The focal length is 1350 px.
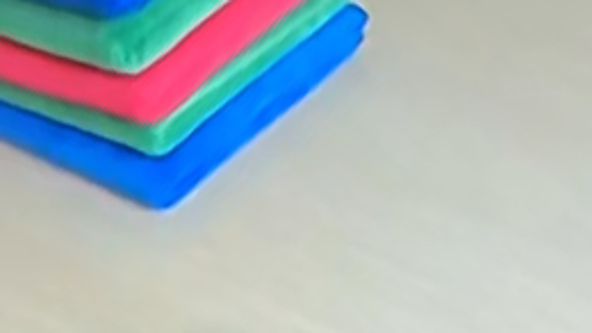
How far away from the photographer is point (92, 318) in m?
0.65

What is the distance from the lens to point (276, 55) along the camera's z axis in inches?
25.99

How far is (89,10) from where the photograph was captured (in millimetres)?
538

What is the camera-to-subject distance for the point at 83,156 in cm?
64.7

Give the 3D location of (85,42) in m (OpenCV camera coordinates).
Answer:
(-0.088, -0.052, 0.560)

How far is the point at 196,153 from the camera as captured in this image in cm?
62.0

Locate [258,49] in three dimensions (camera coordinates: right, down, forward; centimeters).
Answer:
(-1.8, -5.6, 64.5)

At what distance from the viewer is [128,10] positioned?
54.3cm

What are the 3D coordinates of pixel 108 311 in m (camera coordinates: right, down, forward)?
(-0.091, 0.070, 0.656)

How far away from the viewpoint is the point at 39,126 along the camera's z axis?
65.3cm

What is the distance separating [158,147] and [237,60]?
0.06 m

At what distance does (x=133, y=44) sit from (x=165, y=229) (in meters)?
0.13

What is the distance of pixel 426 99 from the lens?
73.8cm

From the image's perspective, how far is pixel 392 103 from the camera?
73.0 cm
